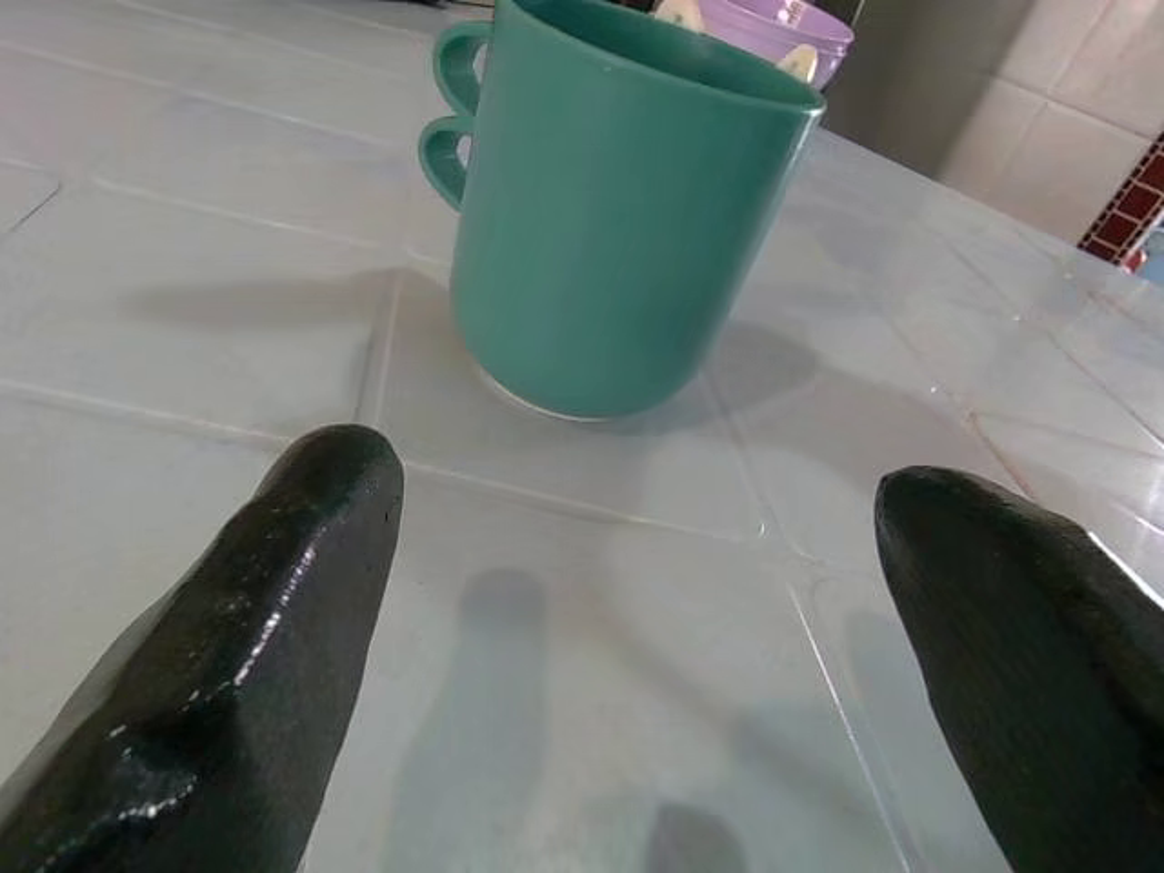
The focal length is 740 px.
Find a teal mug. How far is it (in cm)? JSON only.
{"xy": [610, 202], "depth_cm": 16.3}
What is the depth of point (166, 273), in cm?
21.3
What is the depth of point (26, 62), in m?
0.304
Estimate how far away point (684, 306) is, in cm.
18.5
